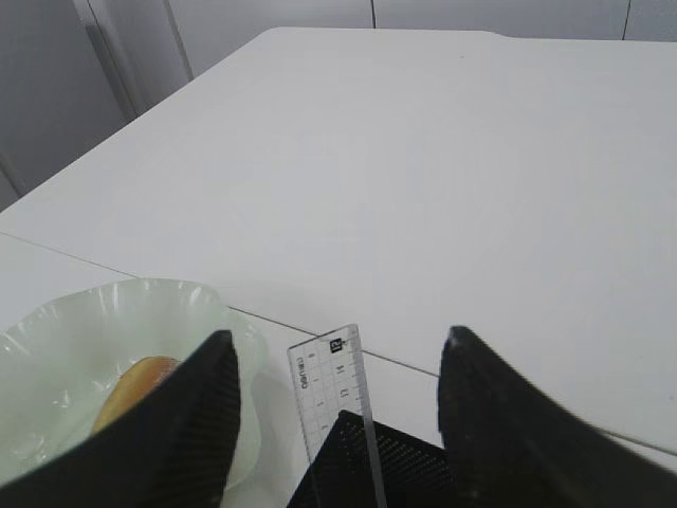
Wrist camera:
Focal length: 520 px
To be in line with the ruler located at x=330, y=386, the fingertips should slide 1 mm left.
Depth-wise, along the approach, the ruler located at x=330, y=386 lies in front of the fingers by 61 mm.
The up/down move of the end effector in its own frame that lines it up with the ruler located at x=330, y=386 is 65 mm down.
